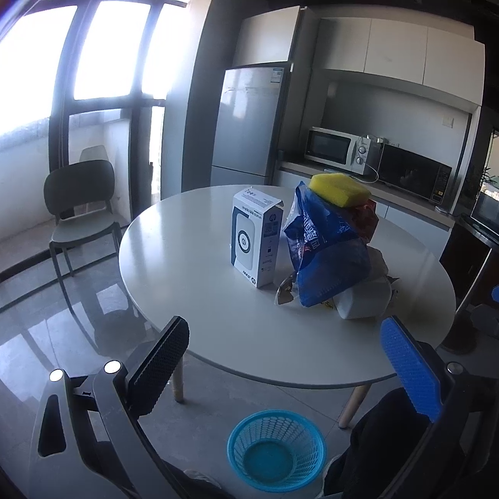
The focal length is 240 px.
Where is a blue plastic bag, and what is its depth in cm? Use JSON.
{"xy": [329, 255], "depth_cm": 25.9}
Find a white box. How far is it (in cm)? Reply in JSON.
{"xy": [256, 212], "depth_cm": 28.5}
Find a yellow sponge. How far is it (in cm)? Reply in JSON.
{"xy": [342, 191], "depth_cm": 27.2}
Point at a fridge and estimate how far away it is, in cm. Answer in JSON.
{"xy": [252, 99], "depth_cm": 132.3}
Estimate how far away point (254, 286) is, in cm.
34.0
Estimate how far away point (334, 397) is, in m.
0.89
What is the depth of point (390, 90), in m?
1.34
